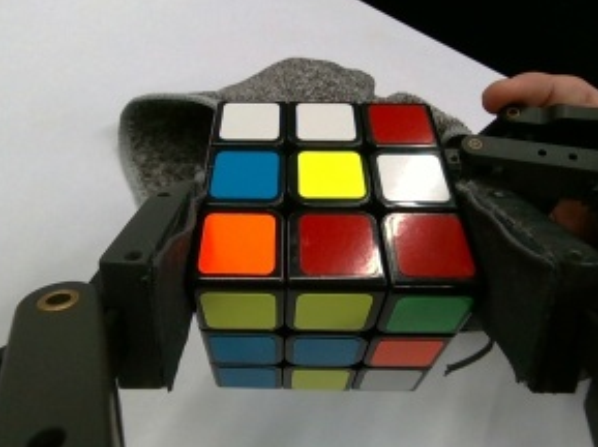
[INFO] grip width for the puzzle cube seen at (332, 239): 5.5 centimeters
